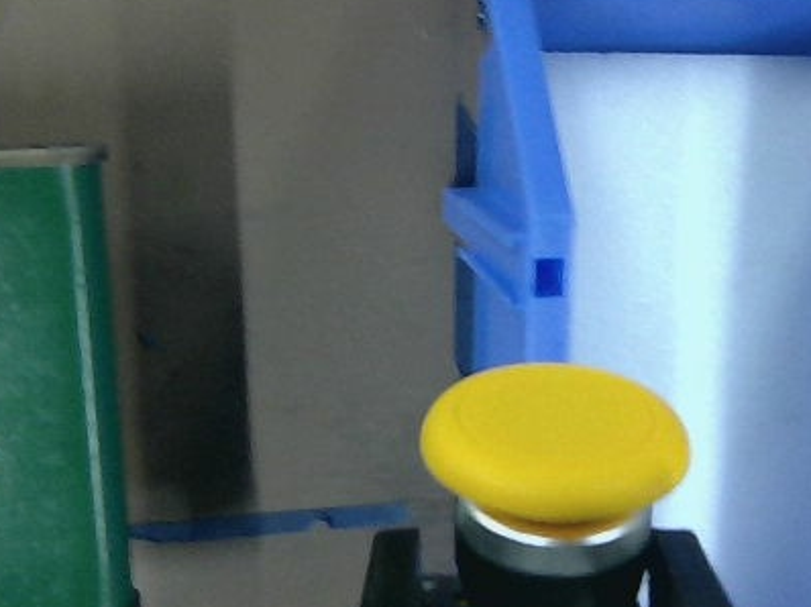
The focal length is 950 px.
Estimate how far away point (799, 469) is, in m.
0.39
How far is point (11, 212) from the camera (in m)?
0.28
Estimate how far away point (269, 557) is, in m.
0.39
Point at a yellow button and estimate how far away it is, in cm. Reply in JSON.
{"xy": [549, 445], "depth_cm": 14.8}
